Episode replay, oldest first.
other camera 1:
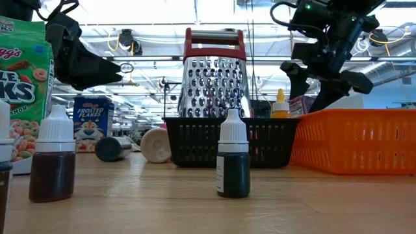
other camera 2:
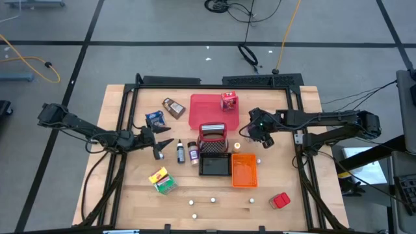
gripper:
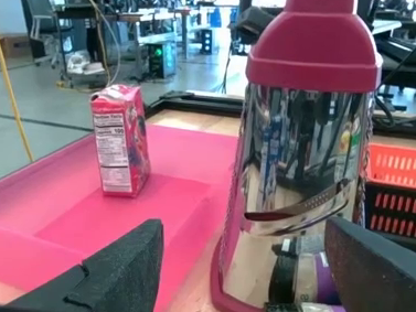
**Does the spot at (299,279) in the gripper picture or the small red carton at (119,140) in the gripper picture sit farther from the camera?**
small red carton at (119,140) in the gripper picture

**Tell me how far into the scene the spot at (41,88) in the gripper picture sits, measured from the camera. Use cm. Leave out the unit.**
409.5

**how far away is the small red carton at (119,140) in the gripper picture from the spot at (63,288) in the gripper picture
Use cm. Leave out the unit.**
33.7

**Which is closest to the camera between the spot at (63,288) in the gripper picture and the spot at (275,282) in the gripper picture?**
spot at (63,288) in the gripper picture

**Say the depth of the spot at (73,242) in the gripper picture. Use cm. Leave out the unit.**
35.2

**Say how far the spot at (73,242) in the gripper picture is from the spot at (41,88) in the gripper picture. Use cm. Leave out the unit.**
422.5

